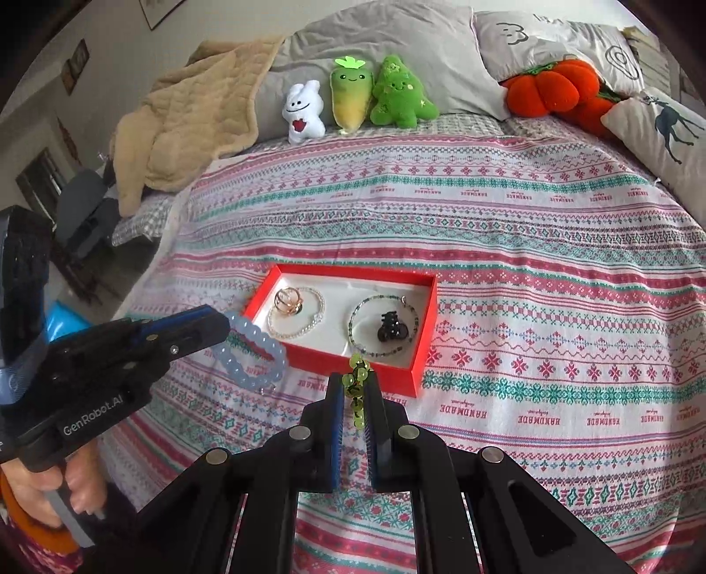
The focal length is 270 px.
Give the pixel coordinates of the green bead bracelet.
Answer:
(358, 384)

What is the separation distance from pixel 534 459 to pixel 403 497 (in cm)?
11.3

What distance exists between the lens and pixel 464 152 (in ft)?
1.252

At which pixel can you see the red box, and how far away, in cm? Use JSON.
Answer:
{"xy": [415, 367], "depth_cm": 19.2}

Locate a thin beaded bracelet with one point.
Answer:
(350,325)

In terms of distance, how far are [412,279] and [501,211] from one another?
21.2cm

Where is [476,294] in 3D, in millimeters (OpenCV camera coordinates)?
(129, -17, 268)

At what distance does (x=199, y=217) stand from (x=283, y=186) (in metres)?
0.262

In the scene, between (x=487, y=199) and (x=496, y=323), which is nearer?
(x=496, y=323)

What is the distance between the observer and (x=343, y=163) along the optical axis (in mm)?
454

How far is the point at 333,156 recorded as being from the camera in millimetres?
468

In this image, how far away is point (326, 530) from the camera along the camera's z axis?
0.161 meters

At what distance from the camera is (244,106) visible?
62.7cm

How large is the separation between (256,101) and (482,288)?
838mm

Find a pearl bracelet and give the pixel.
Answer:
(297,319)

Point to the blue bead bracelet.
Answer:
(254, 353)

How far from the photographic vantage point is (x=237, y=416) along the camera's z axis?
254 millimetres

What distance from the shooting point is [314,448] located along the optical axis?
7.5 centimetres

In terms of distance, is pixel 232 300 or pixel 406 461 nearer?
pixel 406 461

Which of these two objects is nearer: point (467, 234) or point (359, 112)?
point (467, 234)

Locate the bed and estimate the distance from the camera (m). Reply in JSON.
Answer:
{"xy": [552, 283], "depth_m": 0.243}

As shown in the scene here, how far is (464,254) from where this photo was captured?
0.292m

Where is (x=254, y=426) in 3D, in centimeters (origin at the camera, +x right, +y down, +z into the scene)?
(-10.1, 11.8, 24.6)
